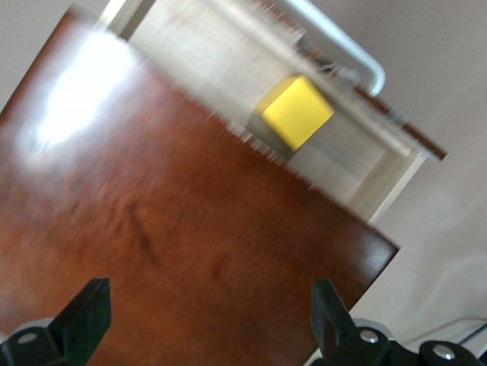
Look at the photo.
gripper move toward the yellow block	6.6 cm right / 9.3 cm up / 15.6 cm forward
